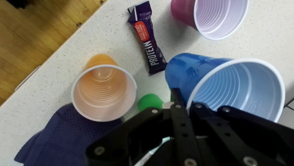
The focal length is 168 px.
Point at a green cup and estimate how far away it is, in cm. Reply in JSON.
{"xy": [149, 101], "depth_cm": 36.7}
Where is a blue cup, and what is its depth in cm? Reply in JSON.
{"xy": [183, 69], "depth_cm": 17.2}
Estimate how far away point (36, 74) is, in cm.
31.5
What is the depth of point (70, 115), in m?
0.329
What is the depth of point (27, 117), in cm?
34.2
